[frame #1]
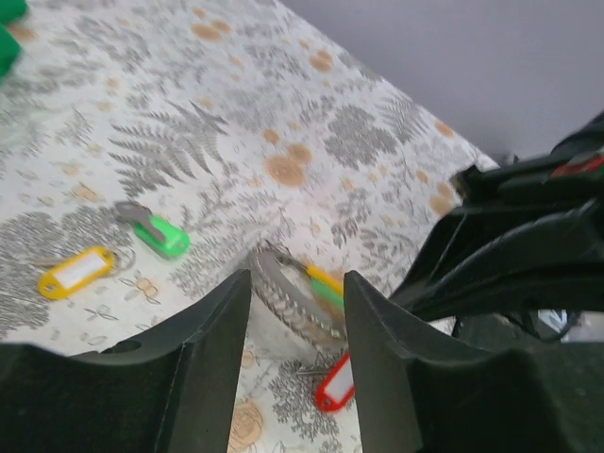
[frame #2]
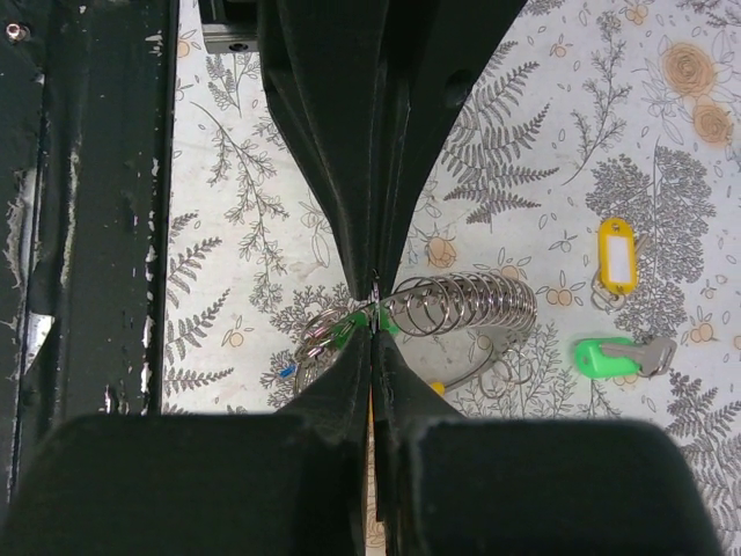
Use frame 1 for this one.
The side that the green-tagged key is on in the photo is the left.
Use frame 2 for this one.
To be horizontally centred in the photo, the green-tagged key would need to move left.
